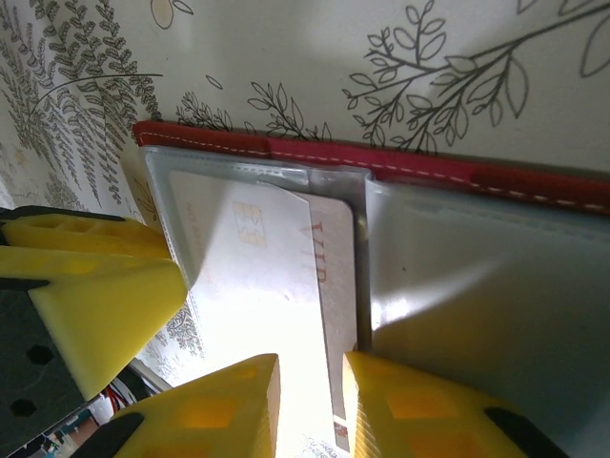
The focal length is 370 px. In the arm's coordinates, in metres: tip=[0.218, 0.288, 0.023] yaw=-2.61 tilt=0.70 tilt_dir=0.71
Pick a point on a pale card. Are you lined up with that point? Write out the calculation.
Pale card: at (276, 277)
Where the gripper would land if lowered straight down: (332, 349)
Gap right in the image ≈ -0.018 m
Gap up in the image ≈ 0.017 m
Image right, in the arm's axes = (cos(yaw), sin(yaw)) = (cos(-2.61), sin(-2.61)) = (-0.862, -0.507)
Image up, in the arm's axes = (-sin(yaw), cos(yaw)) = (0.507, -0.862)
Move = gap right × image right + gap up × image up = -0.018 × (-0.862, -0.507) + 0.017 × (0.507, -0.862) = (0.024, -0.006) m
Target = tip + move = (0.218, 0.288) + (0.024, -0.006) = (0.242, 0.282) m
Distance to move = √(0.024² + (-0.006)²) = 0.025 m
Lined up (within 0.02 m)? 0.025 ≥ 0.02, so no
